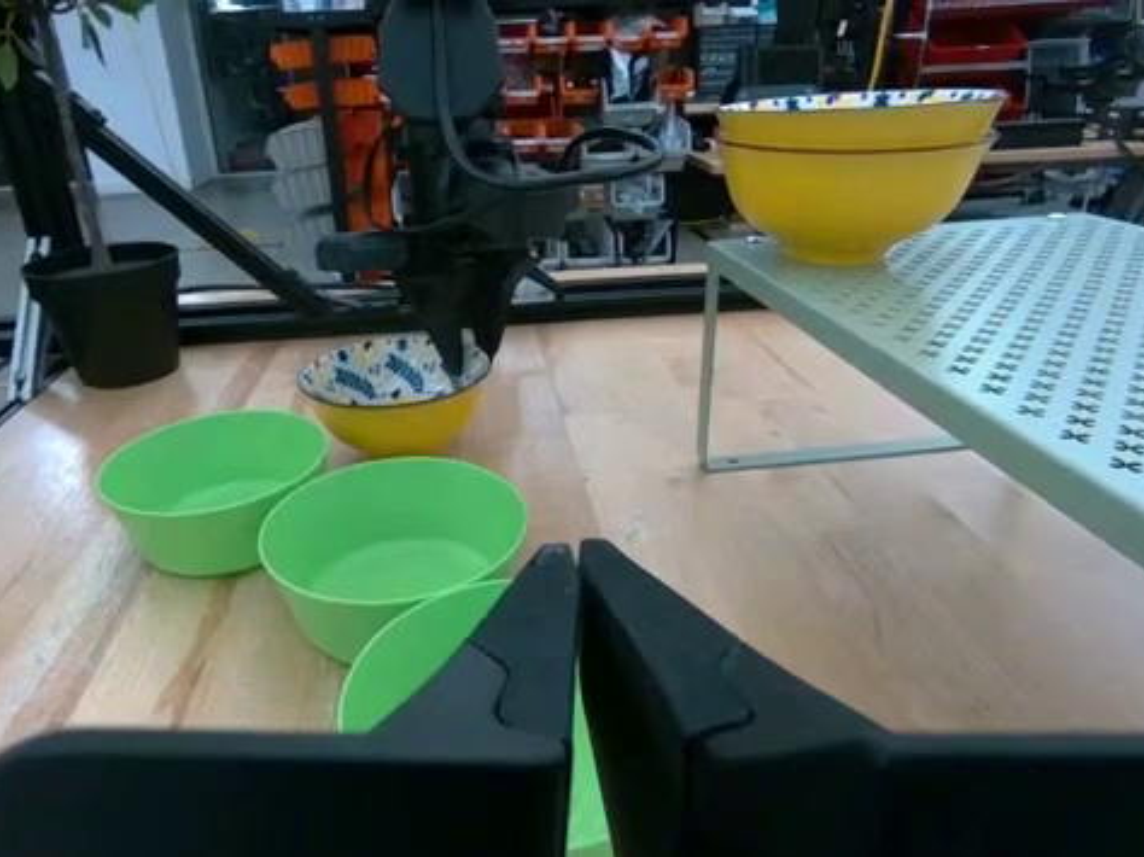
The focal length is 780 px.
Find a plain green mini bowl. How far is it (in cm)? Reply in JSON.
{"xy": [194, 481], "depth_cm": 46.4}
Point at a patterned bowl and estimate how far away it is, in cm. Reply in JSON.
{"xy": [865, 119], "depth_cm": 30.4}
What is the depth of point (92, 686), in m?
0.329
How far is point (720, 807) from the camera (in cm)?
5.5
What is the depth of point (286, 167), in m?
2.846
